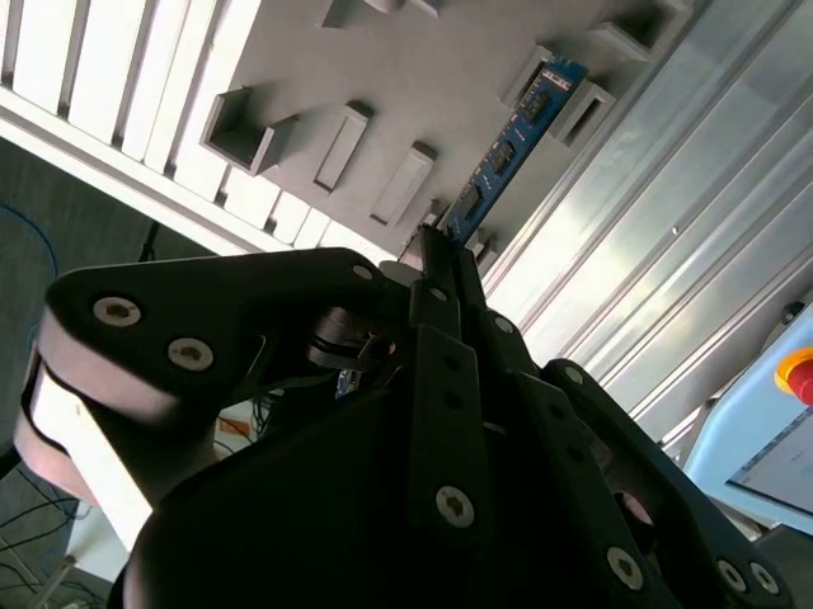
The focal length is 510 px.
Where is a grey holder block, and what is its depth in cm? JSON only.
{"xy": [252, 149], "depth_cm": 31.7}
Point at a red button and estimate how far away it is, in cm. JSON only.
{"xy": [800, 379], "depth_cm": 30.8}
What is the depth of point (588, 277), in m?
0.351
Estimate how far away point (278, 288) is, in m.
0.097
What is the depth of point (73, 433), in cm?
7.6
